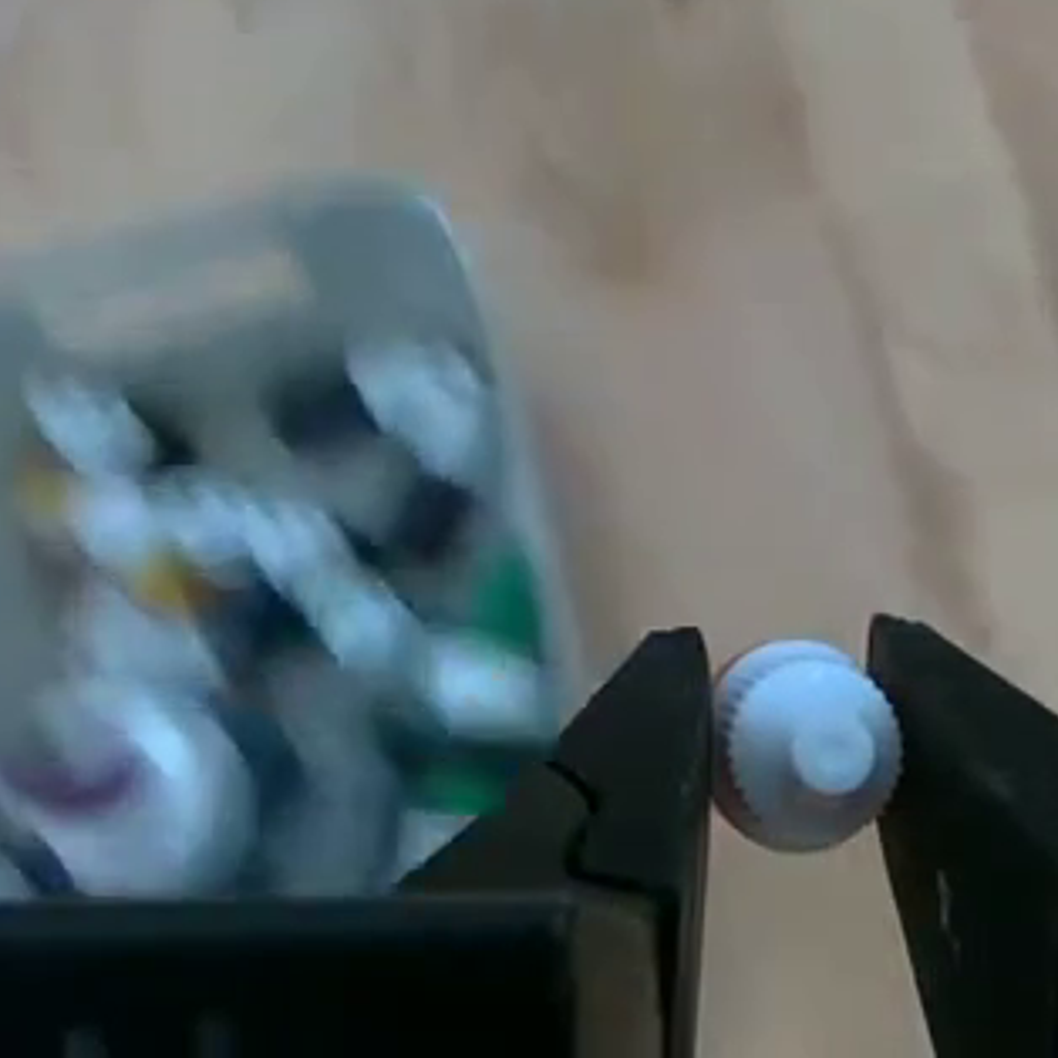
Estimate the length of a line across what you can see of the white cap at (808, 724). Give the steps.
Real size ~ 1.7 cm
Opposite edges: (808, 641), (808, 850)
Apparent size = 850 - 641 = 209 px
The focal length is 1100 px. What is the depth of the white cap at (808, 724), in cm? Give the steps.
Distance from the camera = focal length * real size / apparent size = 1100 * 1.7 / 209 = 8.9 cm
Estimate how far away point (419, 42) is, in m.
0.305
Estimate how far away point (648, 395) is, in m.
0.272
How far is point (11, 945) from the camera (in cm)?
3.6
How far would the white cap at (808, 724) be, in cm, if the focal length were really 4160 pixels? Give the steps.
Distance from the camera = focal length * real size / apparent size = 4160 * 1.7 / 209 = 33.8 cm
